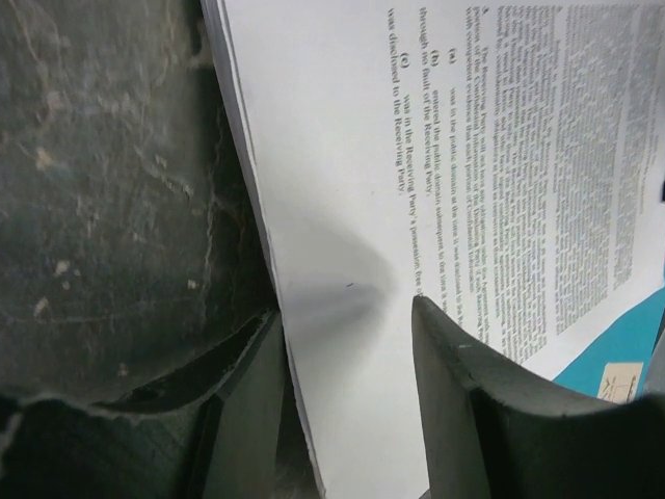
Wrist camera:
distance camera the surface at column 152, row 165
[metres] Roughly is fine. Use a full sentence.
From the viewpoint of this photo, the surface at column 152, row 165 is 0.12 metres away.
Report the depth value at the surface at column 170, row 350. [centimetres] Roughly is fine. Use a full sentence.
The range from the camera to the surface at column 170, row 350 is 14 centimetres.
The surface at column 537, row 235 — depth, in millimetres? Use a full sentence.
The distance between the lens and the surface at column 537, row 235 is 206 millimetres.
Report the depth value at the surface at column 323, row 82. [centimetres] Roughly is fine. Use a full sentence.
In camera coordinates, the surface at column 323, row 82 has a depth of 13 centimetres.
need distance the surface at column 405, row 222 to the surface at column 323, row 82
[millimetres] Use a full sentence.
The real-world distance between the surface at column 405, row 222 and the surface at column 323, row 82 is approximately 56 millimetres.
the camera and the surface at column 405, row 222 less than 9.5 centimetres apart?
No.
